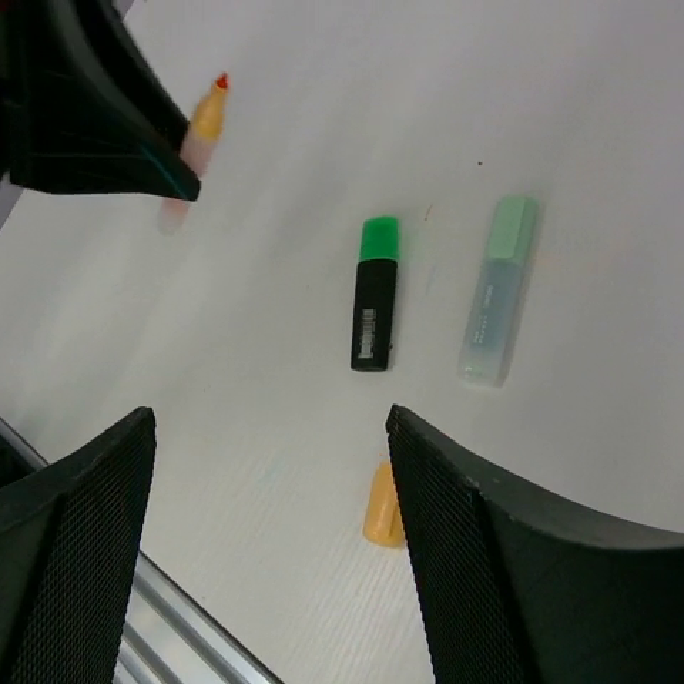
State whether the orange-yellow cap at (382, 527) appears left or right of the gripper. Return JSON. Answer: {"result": "right"}
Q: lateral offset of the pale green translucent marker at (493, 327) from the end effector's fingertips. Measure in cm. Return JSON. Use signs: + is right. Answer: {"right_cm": 13}
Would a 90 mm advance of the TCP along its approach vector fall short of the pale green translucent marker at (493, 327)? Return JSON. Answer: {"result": true}
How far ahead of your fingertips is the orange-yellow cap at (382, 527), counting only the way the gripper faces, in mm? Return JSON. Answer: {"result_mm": 39}
